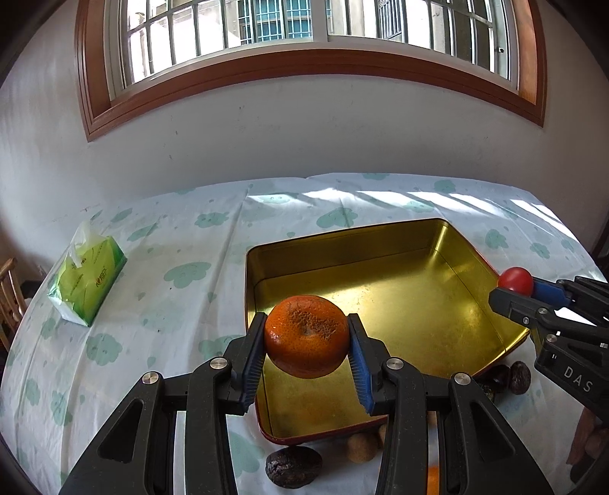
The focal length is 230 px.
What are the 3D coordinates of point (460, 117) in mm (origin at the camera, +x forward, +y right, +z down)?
(450, 420, -382)

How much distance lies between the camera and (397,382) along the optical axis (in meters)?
0.07

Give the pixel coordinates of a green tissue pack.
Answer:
(90, 284)

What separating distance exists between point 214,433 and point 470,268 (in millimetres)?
271

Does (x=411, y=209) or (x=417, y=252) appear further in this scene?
(x=411, y=209)

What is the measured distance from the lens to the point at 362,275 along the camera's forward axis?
0.840 ft

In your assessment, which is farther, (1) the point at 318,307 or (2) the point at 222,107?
(2) the point at 222,107

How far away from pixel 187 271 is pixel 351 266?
8.16 inches

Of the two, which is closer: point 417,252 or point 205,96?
point 417,252

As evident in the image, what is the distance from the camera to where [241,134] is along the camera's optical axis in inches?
20.22

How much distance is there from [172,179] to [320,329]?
2.232 ft

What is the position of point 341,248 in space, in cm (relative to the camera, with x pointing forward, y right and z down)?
(25.2, 3.8, -1.1)

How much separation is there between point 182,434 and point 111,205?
0.85 meters

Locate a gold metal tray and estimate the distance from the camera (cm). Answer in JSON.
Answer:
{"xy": [381, 244], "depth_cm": 26.0}

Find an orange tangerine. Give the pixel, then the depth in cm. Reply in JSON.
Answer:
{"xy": [306, 335], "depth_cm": 9.5}

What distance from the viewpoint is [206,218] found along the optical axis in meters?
0.37

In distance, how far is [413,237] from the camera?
26.2 cm

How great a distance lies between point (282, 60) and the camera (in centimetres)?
38.7

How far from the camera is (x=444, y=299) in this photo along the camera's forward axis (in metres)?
0.22

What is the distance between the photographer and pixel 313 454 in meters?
0.11
